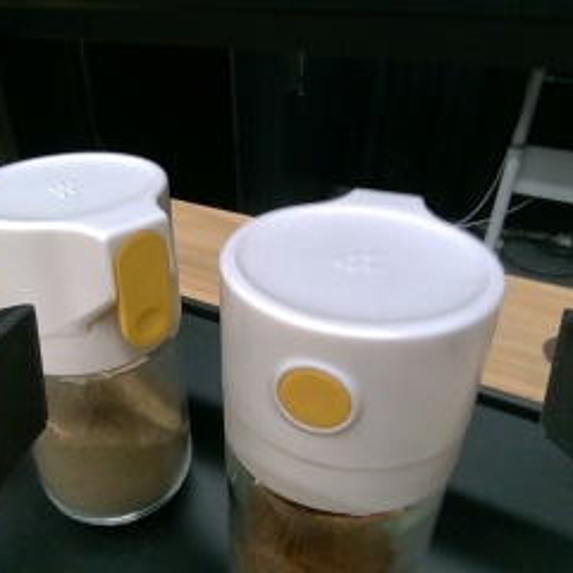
If you average the pixel positions of the round yellow button @ column 313, row 397 and the white-capped jar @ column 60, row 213, is the result to the left or right of the round yellow button @ column 313, row 397?
[A] left
[B] right

A

Seen from the camera, does reaching the round yellow button @ column 313, row 397 from its left put the hand between the white-capped jar and the round yellow button @ column 313, row 397?
[A] no
[B] yes

B

Measuring distance in pixels from the image's bottom edge, which of the white-capped jar or the round yellow button @ column 313, row 397 is closer?
[A] the round yellow button
[B] the white-capped jar

A

With scissors working up from the picture's bottom, which of the round yellow button @ column 313, row 397 or the white-capped jar do they reach first?
[A] the round yellow button
[B] the white-capped jar

A

